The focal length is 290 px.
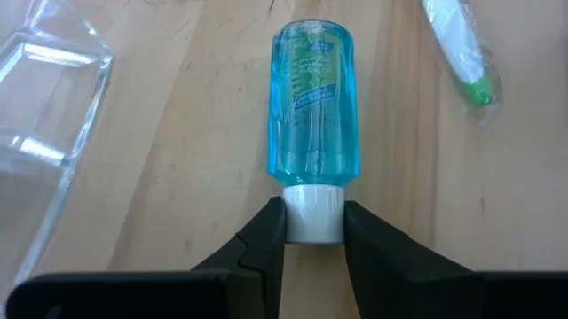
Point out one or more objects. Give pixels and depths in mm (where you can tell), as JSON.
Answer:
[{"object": "wrapped toothbrush", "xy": [461, 53], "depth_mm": 126}, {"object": "blue bottle", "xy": [312, 97], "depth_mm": 105}, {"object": "clear plastic box", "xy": [40, 133]}]

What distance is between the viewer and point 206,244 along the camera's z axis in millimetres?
112

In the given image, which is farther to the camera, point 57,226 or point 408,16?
point 408,16

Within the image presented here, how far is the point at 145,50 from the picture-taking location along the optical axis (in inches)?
5.44

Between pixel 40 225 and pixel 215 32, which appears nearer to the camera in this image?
pixel 40 225

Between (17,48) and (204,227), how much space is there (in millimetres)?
129

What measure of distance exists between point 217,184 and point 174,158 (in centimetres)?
2.3

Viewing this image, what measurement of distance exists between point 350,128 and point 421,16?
0.08 metres

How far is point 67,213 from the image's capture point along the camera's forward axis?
0.12 meters

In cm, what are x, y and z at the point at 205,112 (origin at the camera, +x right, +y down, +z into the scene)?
(-3.6, -2.2, 12.9)

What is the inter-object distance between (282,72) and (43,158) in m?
0.11

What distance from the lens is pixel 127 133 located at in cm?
12.6

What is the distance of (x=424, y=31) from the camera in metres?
0.14

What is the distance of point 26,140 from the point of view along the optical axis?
0.409 ft

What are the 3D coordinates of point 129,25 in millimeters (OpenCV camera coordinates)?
(-79, -69, 143)

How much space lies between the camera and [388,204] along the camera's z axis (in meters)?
0.12

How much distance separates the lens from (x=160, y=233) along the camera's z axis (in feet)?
0.37
